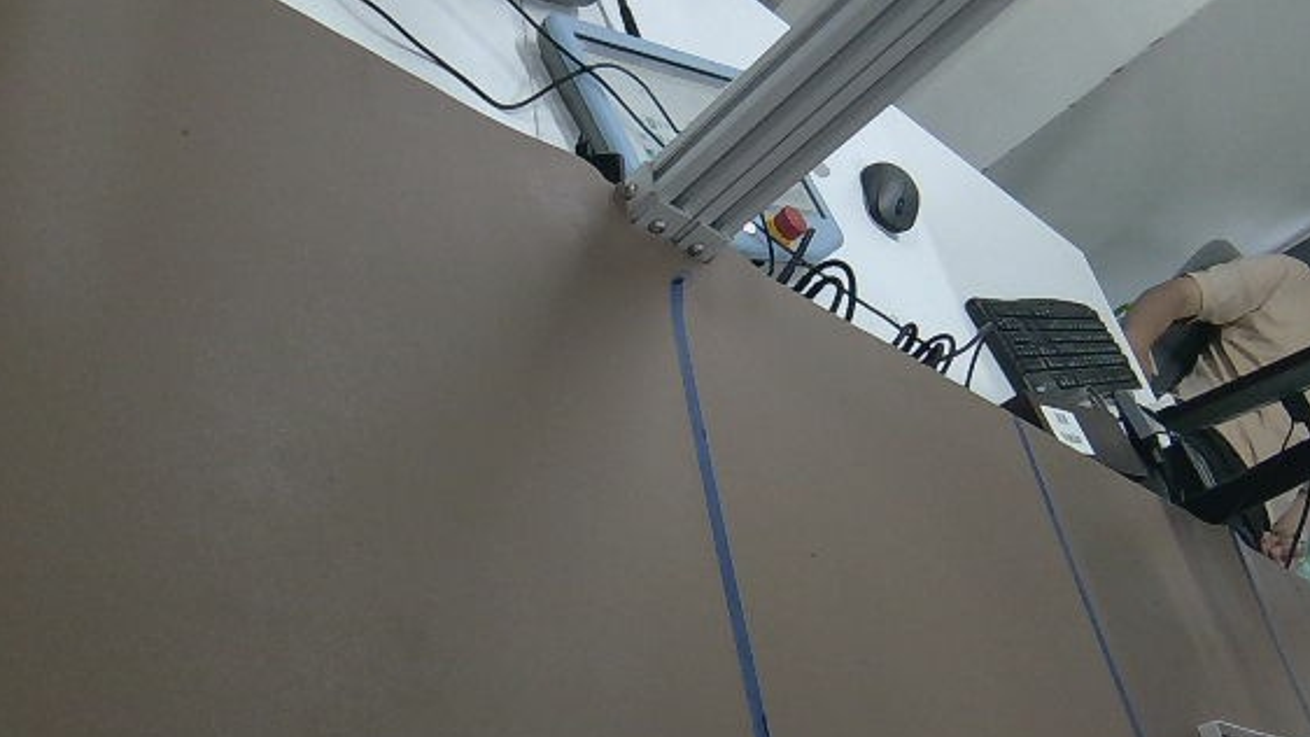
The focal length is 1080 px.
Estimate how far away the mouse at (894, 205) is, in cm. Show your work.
Actual span ≈ 8.6 cm
Endpoints: (880, 161), (903, 230)
Span in pixels = √((903 - 880)² + (230 - 161)²) = 73 px
Depth = focal length · actual span / span in pixels = 1080 · 8.6 / 73 = 127.2 cm
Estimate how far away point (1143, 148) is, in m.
2.40
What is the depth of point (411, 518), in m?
0.40
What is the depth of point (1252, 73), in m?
2.26
